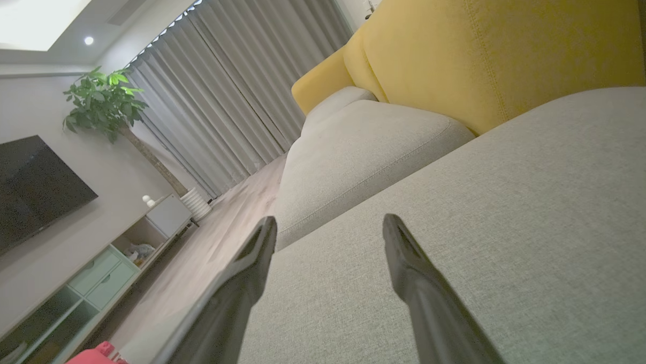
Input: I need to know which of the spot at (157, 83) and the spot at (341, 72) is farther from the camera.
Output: The spot at (157, 83) is further away.
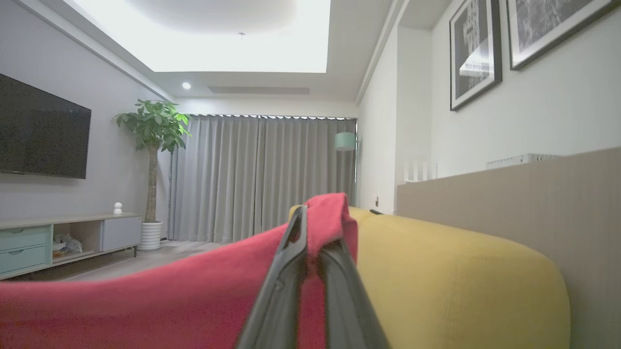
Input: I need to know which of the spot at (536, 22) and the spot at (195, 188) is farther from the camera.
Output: The spot at (195, 188) is further away.
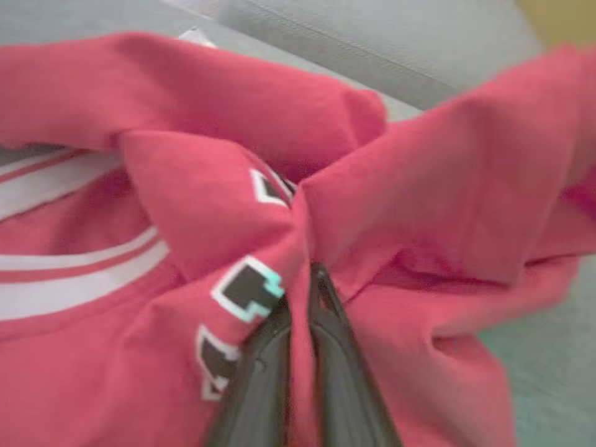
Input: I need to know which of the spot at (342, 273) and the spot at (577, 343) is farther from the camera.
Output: The spot at (577, 343) is further away.
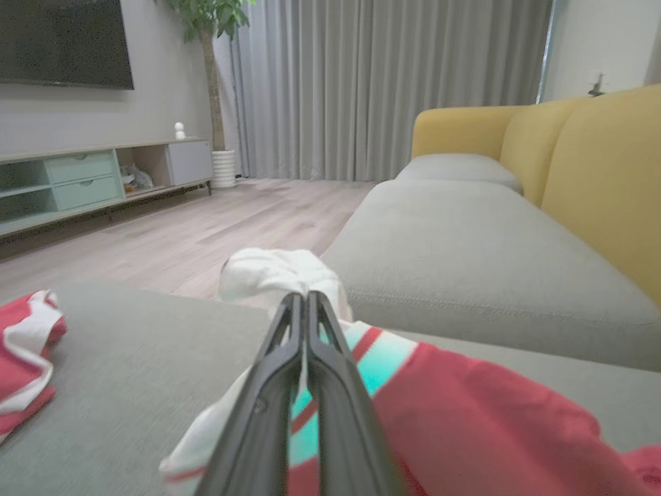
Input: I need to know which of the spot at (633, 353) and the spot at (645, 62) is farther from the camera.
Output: The spot at (645, 62) is further away.
